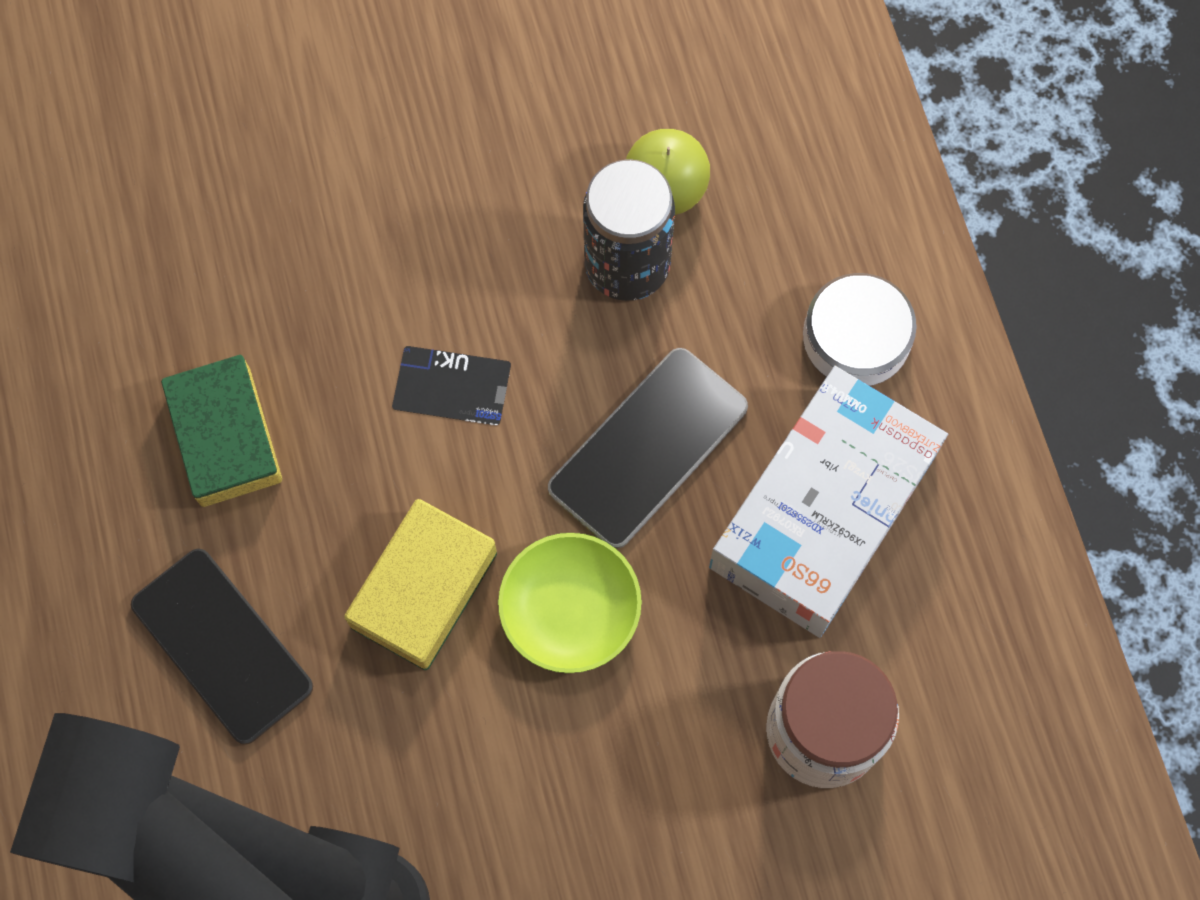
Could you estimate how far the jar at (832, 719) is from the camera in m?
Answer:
Around 1.24 m
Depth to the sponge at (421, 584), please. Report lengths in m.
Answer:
Around 1.34 m
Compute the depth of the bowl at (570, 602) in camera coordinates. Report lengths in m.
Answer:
Around 1.37 m
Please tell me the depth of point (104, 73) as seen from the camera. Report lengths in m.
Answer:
Around 1.51 m
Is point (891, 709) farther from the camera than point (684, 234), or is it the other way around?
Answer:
Point (684, 234)
